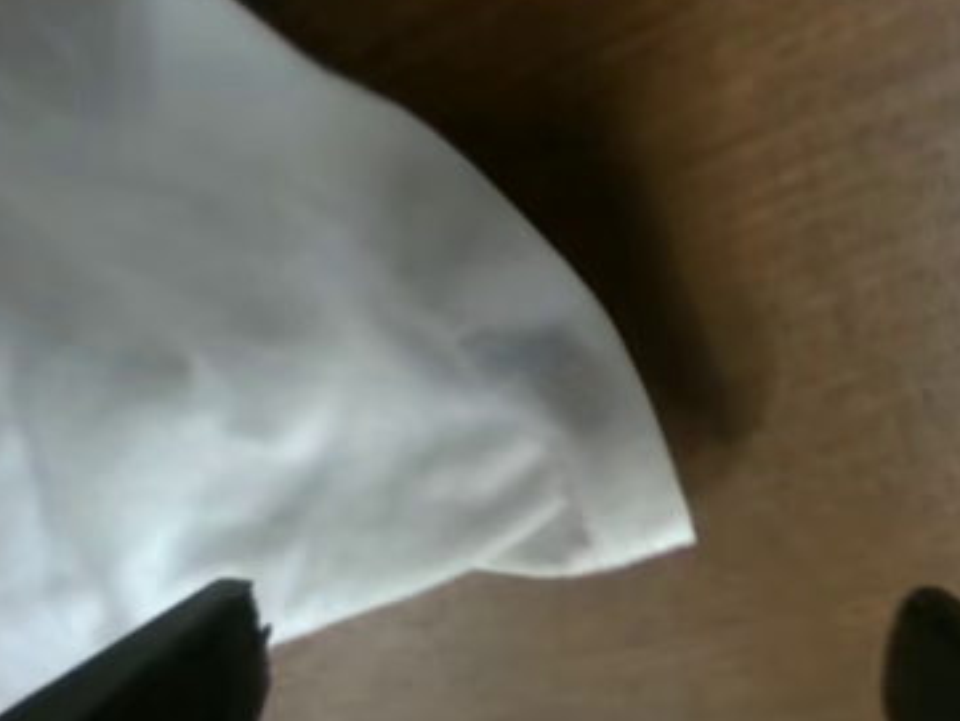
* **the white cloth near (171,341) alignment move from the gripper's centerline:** Left 0.06 m / up 0.02 m.
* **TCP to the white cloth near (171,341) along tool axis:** 0.04 m.
